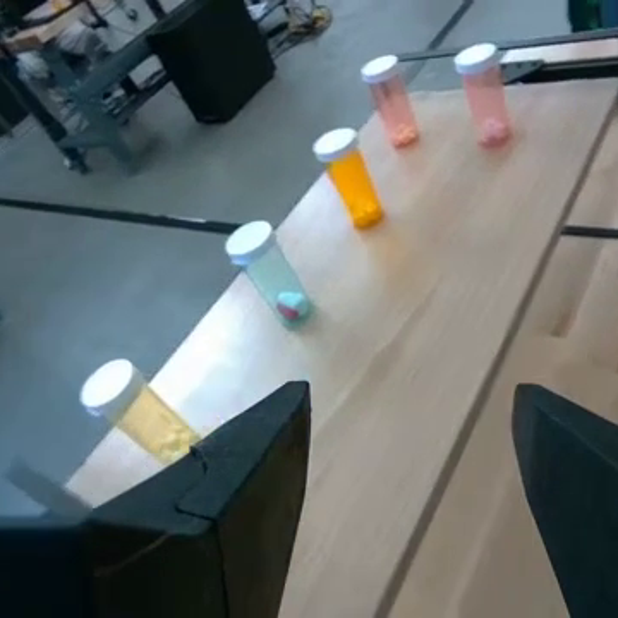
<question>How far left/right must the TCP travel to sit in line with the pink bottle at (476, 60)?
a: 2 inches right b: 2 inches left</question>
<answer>a</answer>
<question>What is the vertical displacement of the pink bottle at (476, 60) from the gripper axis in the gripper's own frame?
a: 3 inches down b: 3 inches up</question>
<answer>b</answer>
